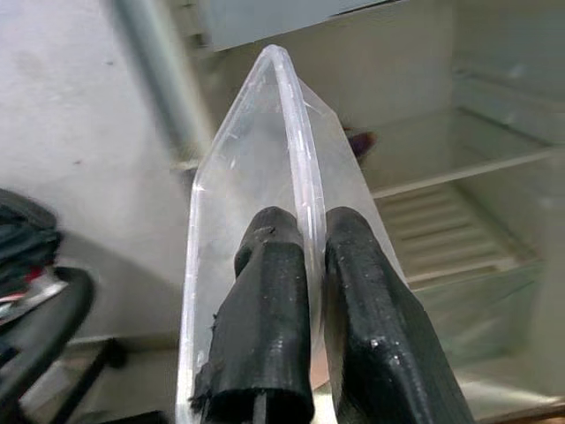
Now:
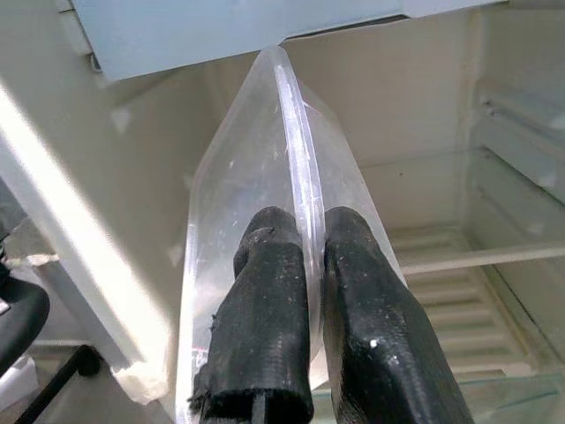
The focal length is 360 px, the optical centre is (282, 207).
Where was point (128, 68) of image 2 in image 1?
[229, 43]
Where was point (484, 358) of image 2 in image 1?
[479, 260]
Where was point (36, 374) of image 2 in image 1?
[65, 373]
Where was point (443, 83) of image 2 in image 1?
[424, 60]
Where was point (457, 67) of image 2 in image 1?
[434, 46]
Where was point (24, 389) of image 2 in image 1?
[55, 388]
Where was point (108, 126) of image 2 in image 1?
[203, 90]
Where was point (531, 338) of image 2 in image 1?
[511, 243]
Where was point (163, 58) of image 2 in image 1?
[254, 34]
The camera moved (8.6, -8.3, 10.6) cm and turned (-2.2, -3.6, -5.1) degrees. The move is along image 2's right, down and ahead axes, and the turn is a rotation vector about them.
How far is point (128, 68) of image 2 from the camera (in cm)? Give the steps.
Match in image 1: (229, 43)
Lens distortion: small
Without the rotation = (229, 43) rotated by (2.2, 3.6, 5.1) degrees = (267, 24)
Parallax in x = 267 - 128 = 139 px
Pixels from centre = 267 - 282 = -15 px
Depth = (focal length × move right - pixels from centre × move ahead) / parallax = (360 × 8.6 - (-15) × 10.6) / 139 = (3096 - (-159)) / 139 = 3255 / 139 = 23.4 cm
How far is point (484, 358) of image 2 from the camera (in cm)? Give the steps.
Match in image 1: (479, 260)
Lens distortion: small
Without the rotation = (479, 260) rotated by (2.2, 3.6, 5.1) degrees = (503, 266)
Parallax in y = 266 - 358 = -92 px
Pixels from centre = 266 - 207 = 59 px
Depth = (focal length × move down - pixels from centre × move ahead) / parallax = (360 × (-8.3) - 59 × 10.6) / (-92) = (-2988 - 625.4) / (-92) = -3613.4 / (-92) = 39.3 cm
